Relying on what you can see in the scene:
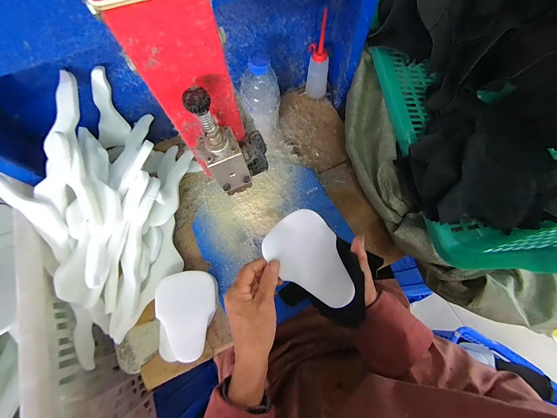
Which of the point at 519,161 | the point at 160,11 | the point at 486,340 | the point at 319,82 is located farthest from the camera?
the point at 486,340

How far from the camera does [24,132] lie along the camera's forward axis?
1.432 ft

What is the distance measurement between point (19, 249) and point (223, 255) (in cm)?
33.2

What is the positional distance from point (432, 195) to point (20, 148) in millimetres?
715

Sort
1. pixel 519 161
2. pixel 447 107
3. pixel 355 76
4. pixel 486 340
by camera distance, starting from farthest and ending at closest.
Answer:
pixel 486 340
pixel 355 76
pixel 447 107
pixel 519 161

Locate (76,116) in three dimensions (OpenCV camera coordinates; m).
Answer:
(-0.330, -0.151, 0.399)

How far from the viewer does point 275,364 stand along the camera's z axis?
1.617 feet

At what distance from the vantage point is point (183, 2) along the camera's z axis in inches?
5.38

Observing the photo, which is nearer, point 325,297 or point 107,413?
point 325,297

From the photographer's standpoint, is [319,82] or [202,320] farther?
[319,82]

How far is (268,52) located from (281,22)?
2.30 inches

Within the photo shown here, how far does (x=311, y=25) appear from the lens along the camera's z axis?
517 millimetres

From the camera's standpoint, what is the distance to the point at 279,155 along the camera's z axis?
0.580 meters

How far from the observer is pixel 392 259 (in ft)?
1.596

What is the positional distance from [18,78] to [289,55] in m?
0.502

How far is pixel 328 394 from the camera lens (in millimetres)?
377

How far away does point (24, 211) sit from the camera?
418mm

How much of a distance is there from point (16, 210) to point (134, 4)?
0.479 m

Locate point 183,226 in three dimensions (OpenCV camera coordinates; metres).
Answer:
(-0.207, 0.038, 0.532)

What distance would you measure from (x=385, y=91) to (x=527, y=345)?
131.6 cm

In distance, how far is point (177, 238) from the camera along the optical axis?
52.0 centimetres

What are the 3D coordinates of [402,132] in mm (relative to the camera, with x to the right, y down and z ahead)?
(240, -148, 473)
